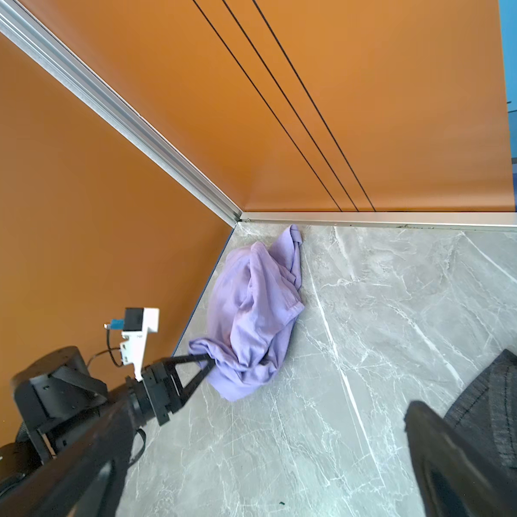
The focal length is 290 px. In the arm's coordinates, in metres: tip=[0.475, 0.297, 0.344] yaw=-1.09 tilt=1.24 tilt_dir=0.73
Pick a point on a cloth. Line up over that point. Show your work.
Cloth: pixel (253, 313)
Where the gripper would land: (455, 476)
Error right in the image ≈ -0.206 m
Error up in the image ≈ 0.207 m
Image right, in the arm's axes = (cos(yaw), sin(yaw)) = (cos(-1.09), sin(-1.09)) = (0.462, -0.887)
Image up, in the arm's axes = (-sin(yaw), cos(yaw)) = (0.887, 0.462)
Move = error right × image right + error up × image up = -0.206 × (0.462, -0.887) + 0.207 × (0.887, 0.462) = (0.088, 0.278) m
New position = tip + move = (0.475, 0.297) + (0.088, 0.278) = (0.563, 0.575) m
Distance to move = √(0.088² + 0.278²) = 0.292 m
Lined up already (within 0.02 m)? 0.292 ≥ 0.02, so no
